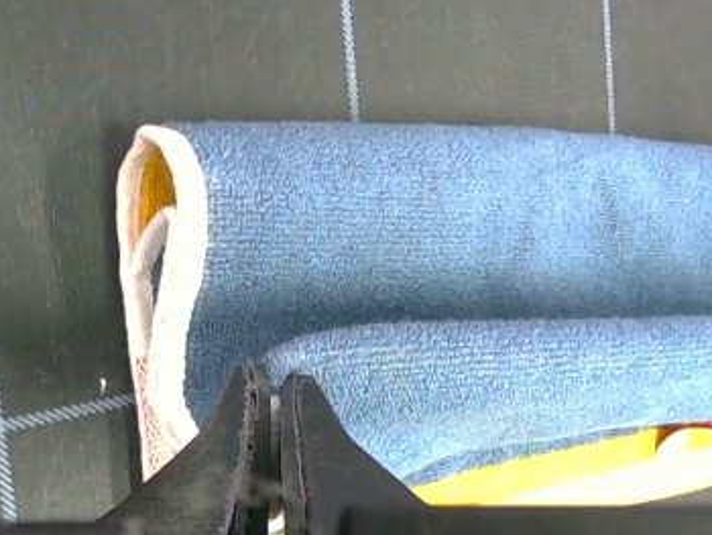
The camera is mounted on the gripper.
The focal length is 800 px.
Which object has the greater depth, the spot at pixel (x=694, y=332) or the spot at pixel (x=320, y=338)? The spot at pixel (x=694, y=332)
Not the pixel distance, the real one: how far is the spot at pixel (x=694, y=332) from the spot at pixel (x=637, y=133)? 9.0cm
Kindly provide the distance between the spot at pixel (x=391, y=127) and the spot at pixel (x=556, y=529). 18.4cm
